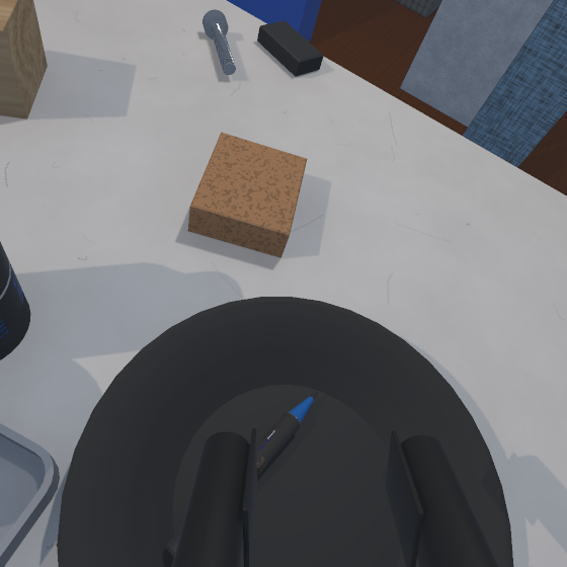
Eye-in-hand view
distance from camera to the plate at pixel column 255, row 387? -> Along the camera's viewing axis, the plate at pixel column 255, row 387 is 8.5 in out.
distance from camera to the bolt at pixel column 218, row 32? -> Along the camera's viewing axis, the bolt at pixel column 218, row 32 is 13.9 in out.
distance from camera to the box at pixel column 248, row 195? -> Along the camera's viewing axis, the box at pixel column 248, row 195 is 10.1 in out.
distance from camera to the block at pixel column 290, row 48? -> Along the camera's viewing axis, the block at pixel column 290, row 48 is 14.2 in out.
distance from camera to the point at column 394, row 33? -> Along the camera's viewing axis, the point at column 394, row 33 is 92.4 in out.
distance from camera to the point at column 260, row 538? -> Along the camera's viewing axis, the point at column 260, row 538 is 7.2 in out.
